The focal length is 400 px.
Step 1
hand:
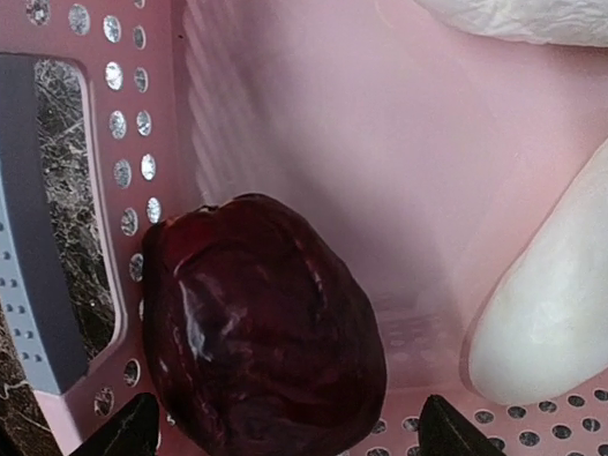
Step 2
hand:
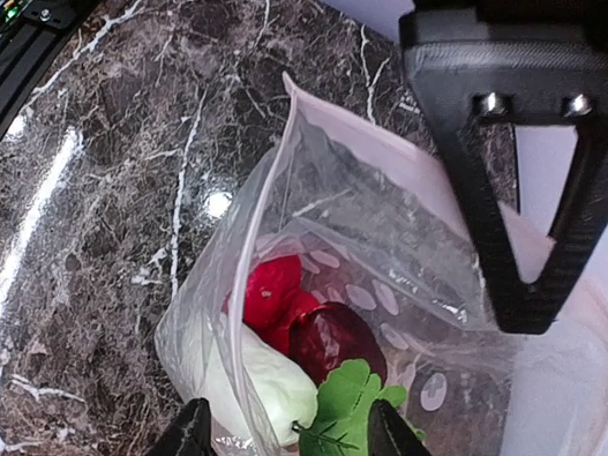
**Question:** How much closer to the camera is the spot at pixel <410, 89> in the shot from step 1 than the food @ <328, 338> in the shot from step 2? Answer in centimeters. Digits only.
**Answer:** 13.8

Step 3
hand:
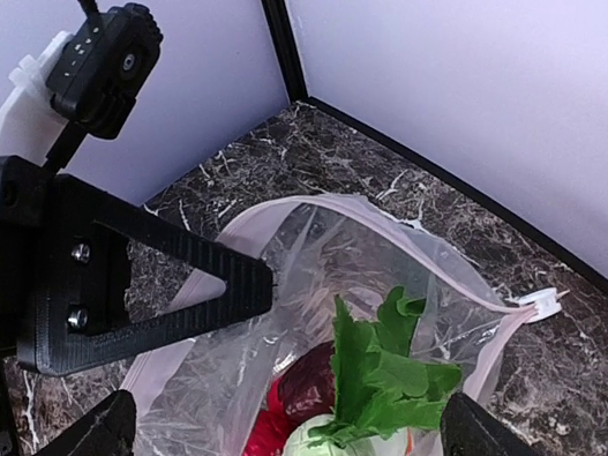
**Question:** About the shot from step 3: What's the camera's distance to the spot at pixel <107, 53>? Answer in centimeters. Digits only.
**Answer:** 12.4

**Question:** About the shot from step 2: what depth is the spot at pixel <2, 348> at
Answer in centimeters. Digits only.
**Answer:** 26.7

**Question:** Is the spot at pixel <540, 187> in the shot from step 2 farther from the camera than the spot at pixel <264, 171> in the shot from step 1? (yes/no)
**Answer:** Yes

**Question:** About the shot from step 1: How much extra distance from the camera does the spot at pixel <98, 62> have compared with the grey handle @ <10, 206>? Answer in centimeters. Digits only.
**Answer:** 2.6

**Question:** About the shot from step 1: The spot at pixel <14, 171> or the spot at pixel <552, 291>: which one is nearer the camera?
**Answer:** spot at pixel <14, 171>

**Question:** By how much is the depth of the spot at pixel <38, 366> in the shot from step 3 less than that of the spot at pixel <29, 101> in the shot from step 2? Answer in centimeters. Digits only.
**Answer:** 23.1

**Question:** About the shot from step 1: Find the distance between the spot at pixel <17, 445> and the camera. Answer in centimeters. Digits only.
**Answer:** 20.8

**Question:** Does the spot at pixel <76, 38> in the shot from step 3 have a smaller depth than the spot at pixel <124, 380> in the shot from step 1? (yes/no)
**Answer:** No

